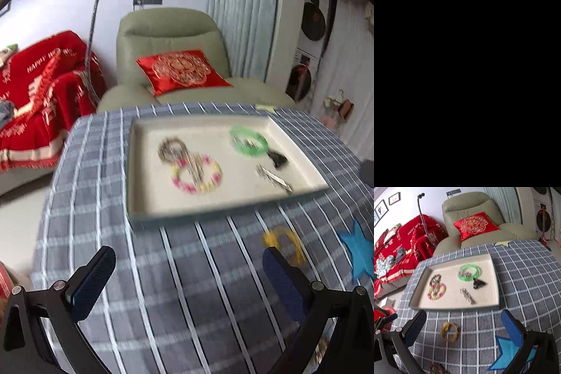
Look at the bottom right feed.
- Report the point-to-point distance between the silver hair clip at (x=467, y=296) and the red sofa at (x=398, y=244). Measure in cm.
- Close to 179.4 cm.
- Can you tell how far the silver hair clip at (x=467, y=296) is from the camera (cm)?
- Somewhere near 24.5 cm.
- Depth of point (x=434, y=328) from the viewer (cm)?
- Roughly 21.3 cm.
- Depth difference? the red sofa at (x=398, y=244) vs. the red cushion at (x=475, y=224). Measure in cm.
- 42.8 cm, approximately.
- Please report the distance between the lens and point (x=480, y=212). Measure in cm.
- That's 85.7 cm.
